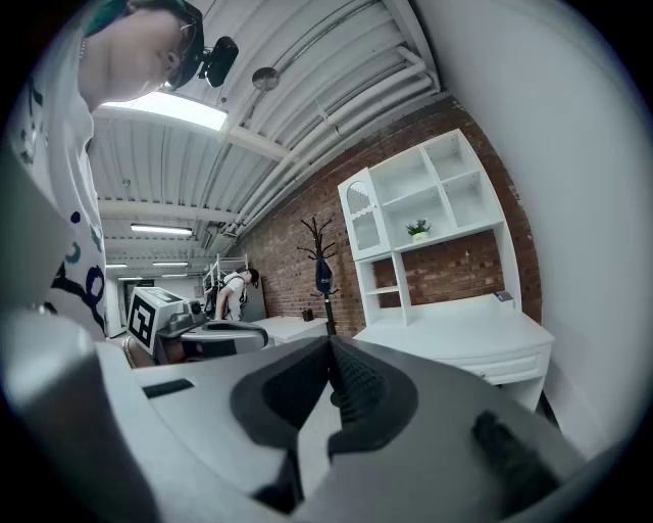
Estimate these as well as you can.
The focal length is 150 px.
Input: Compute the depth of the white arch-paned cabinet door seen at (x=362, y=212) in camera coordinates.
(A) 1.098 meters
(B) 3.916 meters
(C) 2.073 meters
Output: A
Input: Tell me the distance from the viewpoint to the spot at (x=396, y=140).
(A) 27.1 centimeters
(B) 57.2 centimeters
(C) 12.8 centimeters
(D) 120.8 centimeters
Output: D
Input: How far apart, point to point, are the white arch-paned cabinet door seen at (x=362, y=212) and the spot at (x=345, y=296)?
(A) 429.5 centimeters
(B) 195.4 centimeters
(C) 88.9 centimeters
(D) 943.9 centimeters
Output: C
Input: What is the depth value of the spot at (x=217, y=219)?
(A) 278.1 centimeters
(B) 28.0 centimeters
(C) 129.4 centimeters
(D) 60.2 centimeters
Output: A
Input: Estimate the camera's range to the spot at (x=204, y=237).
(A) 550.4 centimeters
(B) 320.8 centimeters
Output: B
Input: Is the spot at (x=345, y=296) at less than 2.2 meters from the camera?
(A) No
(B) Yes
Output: B
